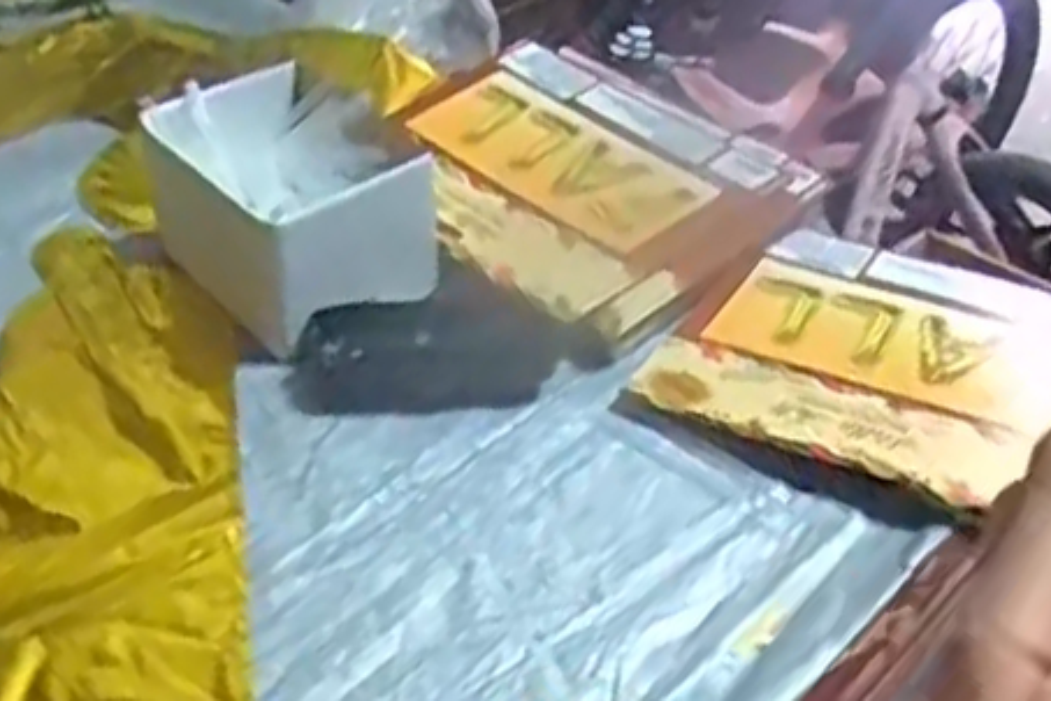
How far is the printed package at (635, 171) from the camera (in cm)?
69.0
